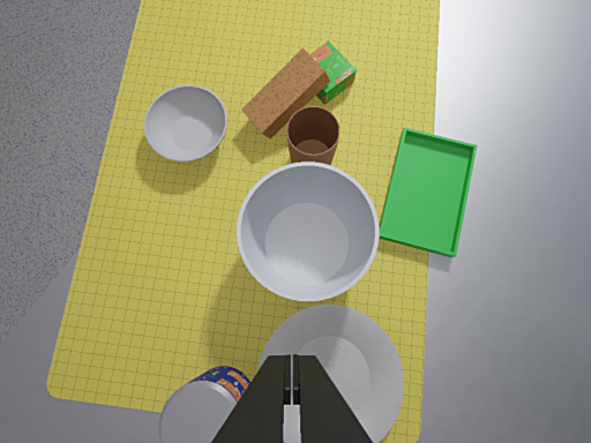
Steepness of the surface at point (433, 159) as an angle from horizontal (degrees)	0
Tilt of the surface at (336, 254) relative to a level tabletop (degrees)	0
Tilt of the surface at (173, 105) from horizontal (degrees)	47
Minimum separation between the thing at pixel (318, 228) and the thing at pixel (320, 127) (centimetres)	1.1
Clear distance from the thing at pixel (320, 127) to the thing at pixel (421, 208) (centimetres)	7.8
